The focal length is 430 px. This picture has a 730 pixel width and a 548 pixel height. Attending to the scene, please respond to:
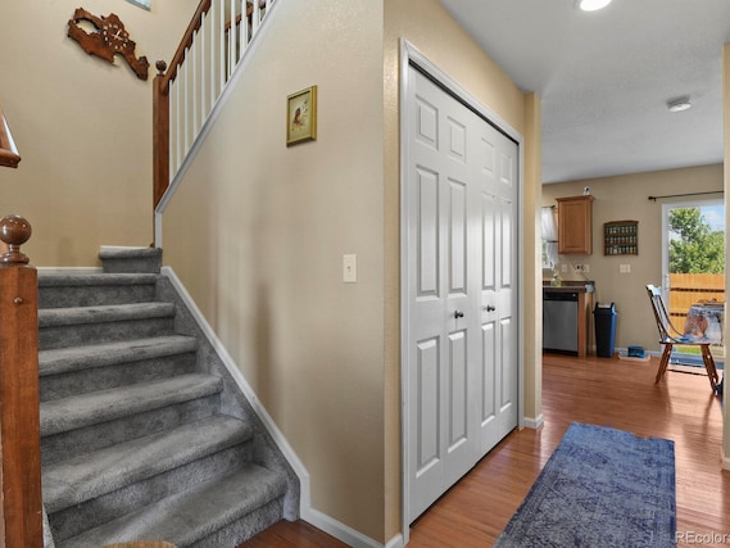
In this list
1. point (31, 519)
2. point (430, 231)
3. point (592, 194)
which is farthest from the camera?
point (592, 194)

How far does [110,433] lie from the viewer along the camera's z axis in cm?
183

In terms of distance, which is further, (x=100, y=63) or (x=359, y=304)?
(x=100, y=63)

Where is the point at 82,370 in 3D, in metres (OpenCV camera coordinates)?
(-1.32, 0.45, 1.94)

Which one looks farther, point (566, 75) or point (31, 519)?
point (566, 75)

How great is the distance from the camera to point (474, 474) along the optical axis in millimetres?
2493

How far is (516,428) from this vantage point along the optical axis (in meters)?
3.18

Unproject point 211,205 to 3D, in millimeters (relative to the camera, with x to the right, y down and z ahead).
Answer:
(-898, -396, 2449)

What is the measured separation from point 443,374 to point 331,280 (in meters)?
0.79

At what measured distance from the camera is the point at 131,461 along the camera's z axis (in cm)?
168

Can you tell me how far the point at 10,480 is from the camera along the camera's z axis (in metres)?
0.98

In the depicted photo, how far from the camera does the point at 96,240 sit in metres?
3.23

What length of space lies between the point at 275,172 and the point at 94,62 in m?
2.23

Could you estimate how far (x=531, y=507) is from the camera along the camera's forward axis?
214cm

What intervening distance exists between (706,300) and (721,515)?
16.2 ft

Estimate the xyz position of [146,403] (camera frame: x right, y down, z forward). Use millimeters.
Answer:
(-1002, 594, 1918)

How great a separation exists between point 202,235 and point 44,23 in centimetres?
203

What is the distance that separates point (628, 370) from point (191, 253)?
5.03 meters

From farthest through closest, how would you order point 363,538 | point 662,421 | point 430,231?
point 662,421
point 430,231
point 363,538

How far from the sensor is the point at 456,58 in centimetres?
227

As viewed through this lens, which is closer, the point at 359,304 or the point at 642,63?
the point at 359,304

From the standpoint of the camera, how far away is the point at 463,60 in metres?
2.35

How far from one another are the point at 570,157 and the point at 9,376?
555 cm
